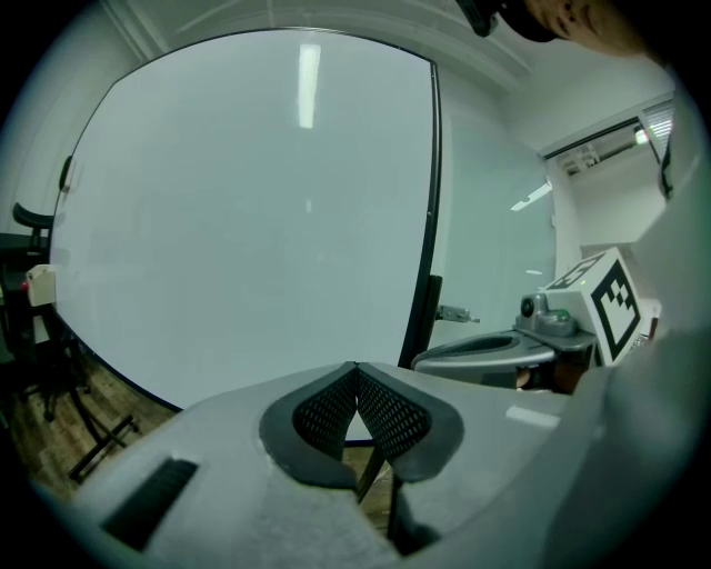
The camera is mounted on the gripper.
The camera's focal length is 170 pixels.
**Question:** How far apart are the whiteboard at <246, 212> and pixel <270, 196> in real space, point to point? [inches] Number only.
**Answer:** 1.8

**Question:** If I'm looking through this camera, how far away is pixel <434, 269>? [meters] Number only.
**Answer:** 0.897

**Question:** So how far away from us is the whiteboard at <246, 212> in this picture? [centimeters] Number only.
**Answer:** 22.4

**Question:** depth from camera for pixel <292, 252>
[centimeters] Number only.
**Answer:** 24.4

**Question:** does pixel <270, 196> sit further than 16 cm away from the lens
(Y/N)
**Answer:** Y

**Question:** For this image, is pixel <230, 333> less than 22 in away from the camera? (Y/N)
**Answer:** Y

